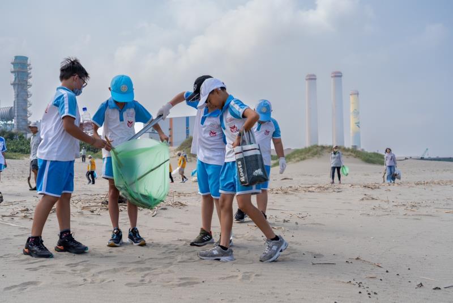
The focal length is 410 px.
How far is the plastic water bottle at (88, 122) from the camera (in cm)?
485.9
